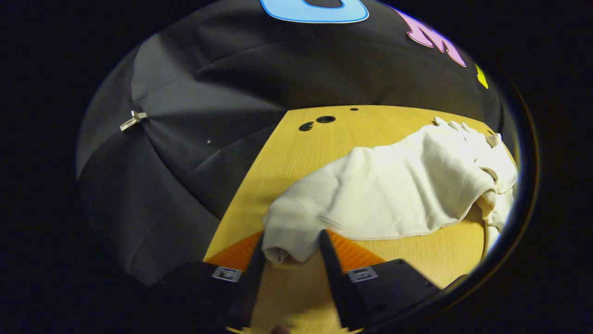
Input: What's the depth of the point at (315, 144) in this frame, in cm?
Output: 30.4 cm.
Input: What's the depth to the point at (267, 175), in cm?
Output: 26.1 cm.
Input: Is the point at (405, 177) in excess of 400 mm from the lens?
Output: No.
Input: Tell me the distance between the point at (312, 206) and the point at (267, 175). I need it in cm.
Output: 13.0 cm.
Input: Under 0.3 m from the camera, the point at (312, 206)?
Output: Yes.
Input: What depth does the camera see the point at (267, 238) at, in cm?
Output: 11.8 cm.
